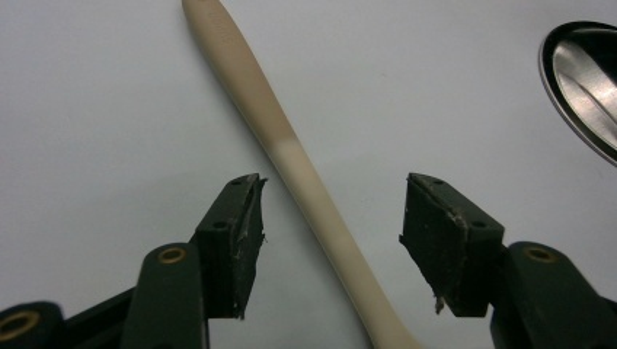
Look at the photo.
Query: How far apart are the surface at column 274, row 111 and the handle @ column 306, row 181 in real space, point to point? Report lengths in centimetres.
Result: My estimate is 3.9 cm.
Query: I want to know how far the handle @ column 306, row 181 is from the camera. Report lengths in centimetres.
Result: I'd estimate 14.3 cm.
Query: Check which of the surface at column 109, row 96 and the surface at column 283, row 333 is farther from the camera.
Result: I think the surface at column 109, row 96.
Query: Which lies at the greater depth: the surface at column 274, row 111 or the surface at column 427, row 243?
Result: The surface at column 274, row 111 is the more distant one.
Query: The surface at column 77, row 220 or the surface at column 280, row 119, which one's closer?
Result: It looks like the surface at column 77, row 220 is nearer.
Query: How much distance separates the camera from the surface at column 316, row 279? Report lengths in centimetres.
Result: Its depth is about 13.4 cm.
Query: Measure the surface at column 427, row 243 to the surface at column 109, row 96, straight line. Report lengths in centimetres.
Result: I'd say 15.4 cm.
